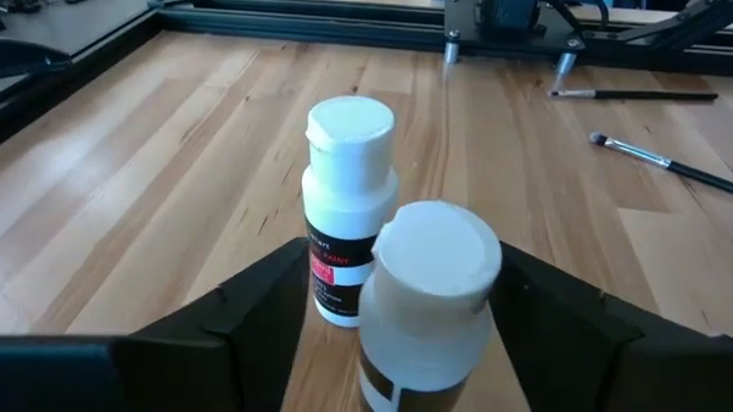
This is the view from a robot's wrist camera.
1. to get to the white-capped bottle near <348, 181>, which way does the gripper go and how far on each axis
1 cm to the left, 2 cm up, 2 cm forward.
2. Vertically, in the gripper's view, how far is the white cap near <351, 126> from the jaws' center line?
3 cm up.
3. Need depth of the white cap near <351, 126> from the camera.
12 cm.
